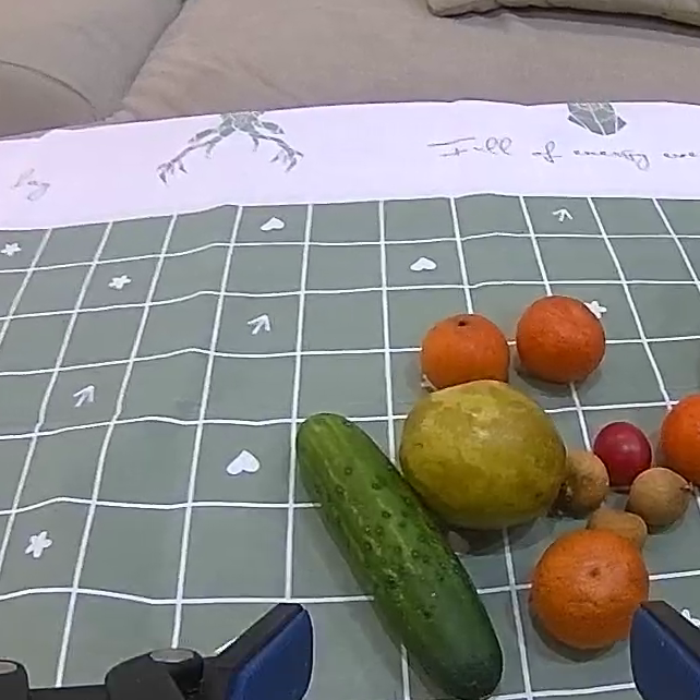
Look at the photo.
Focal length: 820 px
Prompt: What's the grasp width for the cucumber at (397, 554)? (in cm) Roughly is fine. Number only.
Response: 4

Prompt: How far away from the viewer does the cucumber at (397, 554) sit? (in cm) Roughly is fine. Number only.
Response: 30

